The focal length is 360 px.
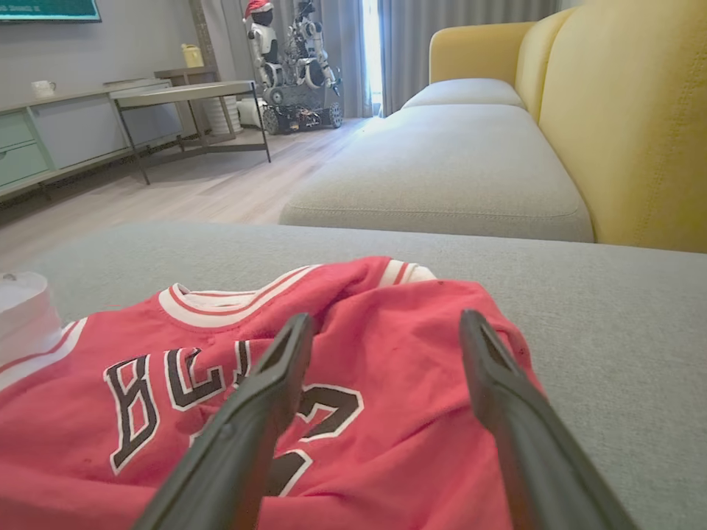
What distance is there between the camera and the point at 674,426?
6.94 inches

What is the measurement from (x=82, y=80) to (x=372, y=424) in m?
3.104

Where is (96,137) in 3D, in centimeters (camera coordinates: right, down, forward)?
(-148.3, -73.6, 223.5)

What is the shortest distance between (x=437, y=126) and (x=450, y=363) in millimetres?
997

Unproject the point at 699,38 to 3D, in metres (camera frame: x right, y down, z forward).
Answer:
(0.388, -0.257, 0.381)

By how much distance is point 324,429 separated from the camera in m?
0.192

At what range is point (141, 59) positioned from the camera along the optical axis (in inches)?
112.78

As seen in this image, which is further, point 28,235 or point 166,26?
point 166,26

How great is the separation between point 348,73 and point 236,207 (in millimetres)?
2459

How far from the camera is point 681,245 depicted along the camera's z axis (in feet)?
1.512

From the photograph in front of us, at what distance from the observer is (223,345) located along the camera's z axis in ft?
0.717

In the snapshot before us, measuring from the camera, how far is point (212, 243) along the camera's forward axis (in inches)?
18.30

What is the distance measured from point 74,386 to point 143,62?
133.49 inches

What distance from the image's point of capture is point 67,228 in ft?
5.636

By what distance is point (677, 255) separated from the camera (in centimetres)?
34.7

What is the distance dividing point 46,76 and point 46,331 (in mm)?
2786

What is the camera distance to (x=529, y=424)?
6.5 cm

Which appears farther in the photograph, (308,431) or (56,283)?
(56,283)

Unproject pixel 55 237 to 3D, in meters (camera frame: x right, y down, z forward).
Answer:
(-1.278, -0.116, 1.634)

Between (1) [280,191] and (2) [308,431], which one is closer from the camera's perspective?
(2) [308,431]

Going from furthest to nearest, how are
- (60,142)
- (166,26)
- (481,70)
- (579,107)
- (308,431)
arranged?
(166,26) > (481,70) > (60,142) > (579,107) > (308,431)

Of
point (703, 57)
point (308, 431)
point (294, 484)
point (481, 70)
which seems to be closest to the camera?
point (294, 484)

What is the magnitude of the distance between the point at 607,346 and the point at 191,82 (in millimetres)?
3180
